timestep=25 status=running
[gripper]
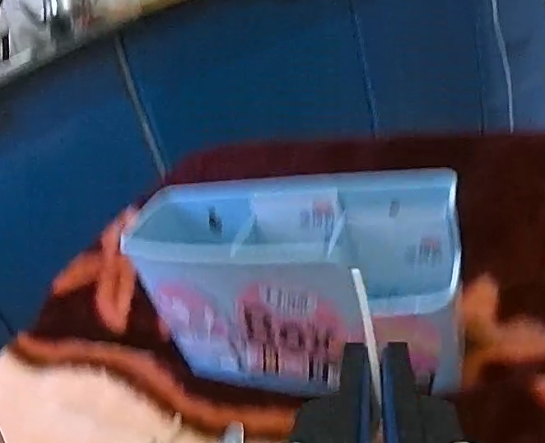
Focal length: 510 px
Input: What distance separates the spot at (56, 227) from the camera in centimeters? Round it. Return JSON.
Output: {"estimate_cm": 80}
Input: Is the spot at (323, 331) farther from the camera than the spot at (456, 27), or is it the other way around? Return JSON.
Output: {"estimate": "spot at (456, 27)"}
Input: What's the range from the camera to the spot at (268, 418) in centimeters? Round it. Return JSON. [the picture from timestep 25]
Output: {"estimate_cm": 29}
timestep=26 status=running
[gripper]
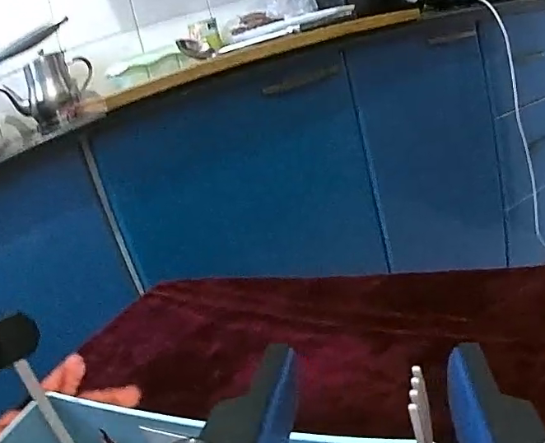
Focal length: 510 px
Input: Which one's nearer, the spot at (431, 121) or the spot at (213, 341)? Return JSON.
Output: {"estimate": "spot at (213, 341)"}
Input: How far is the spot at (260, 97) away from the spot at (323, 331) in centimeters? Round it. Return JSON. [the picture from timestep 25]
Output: {"estimate_cm": 72}
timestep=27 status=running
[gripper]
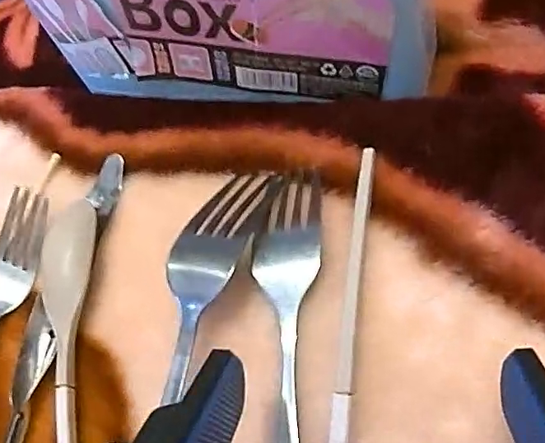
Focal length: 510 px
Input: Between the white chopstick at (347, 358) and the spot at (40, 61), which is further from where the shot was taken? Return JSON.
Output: {"estimate": "spot at (40, 61)"}
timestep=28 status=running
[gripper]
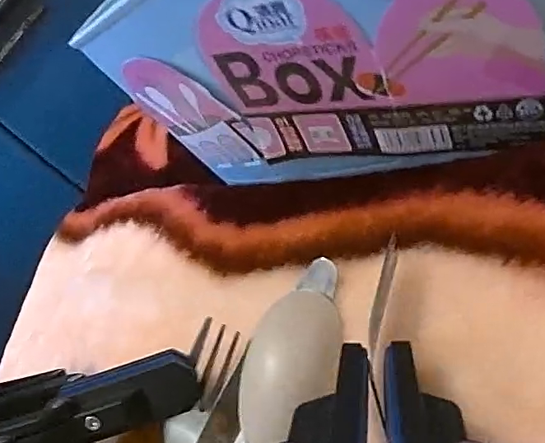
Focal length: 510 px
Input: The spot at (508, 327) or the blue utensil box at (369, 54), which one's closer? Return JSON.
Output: {"estimate": "spot at (508, 327)"}
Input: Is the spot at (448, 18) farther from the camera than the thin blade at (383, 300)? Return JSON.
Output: {"estimate": false}
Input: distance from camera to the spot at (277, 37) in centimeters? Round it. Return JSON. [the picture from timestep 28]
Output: {"estimate_cm": 15}
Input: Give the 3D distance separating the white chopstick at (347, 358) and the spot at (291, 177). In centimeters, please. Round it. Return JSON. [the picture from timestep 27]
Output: {"estimate_cm": 7}
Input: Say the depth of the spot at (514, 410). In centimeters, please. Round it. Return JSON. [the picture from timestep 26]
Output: {"estimate_cm": 8}
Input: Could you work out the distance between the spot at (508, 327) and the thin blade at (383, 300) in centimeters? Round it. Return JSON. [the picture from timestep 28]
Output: {"estimate_cm": 4}
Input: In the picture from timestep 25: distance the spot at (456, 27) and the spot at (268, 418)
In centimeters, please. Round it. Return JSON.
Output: {"estimate_cm": 112}
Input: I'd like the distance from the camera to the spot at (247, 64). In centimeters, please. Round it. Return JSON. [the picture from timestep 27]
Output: {"estimate_cm": 20}
